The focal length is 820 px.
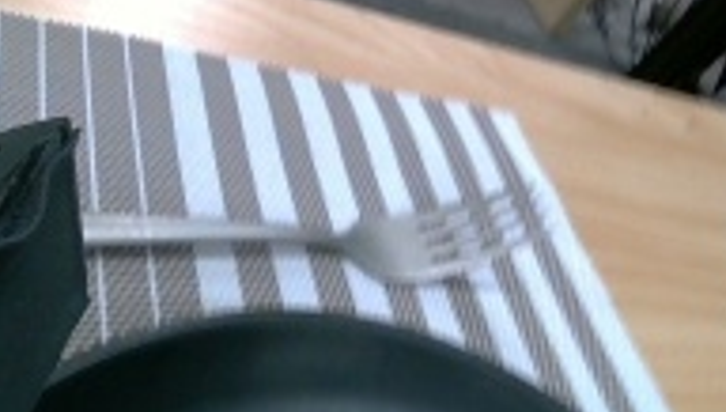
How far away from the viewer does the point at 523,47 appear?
1.91 m

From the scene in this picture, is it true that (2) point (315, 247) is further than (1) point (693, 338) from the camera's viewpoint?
No

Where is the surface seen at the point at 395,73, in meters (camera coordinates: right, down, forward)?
(0.013, -0.052, 0.317)

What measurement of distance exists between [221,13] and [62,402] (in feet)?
0.57

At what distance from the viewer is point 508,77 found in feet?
1.17

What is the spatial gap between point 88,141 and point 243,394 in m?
0.09

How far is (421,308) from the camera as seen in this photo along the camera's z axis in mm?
242

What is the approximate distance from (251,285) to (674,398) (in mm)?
147

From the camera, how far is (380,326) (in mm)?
190

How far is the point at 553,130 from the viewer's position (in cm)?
34.7

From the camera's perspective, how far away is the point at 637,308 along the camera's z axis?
29.5 centimetres

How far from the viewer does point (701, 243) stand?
345 mm

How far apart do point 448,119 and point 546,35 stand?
1.78 m

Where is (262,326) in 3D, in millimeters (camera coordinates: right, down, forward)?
(-21, 25, 174)

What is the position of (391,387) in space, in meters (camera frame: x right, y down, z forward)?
(0.006, 0.040, 0.189)

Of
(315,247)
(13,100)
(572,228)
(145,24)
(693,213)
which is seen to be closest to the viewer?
(13,100)

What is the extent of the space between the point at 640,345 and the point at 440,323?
0.270 feet

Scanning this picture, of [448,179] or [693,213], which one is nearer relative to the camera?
[448,179]

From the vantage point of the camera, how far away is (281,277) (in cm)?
22.3

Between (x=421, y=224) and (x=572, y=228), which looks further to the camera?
(x=572, y=228)

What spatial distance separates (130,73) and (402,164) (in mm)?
95

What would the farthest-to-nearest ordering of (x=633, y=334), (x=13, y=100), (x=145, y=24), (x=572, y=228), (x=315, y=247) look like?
1. (x=572, y=228)
2. (x=633, y=334)
3. (x=145, y=24)
4. (x=315, y=247)
5. (x=13, y=100)

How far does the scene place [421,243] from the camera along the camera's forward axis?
0.853ft
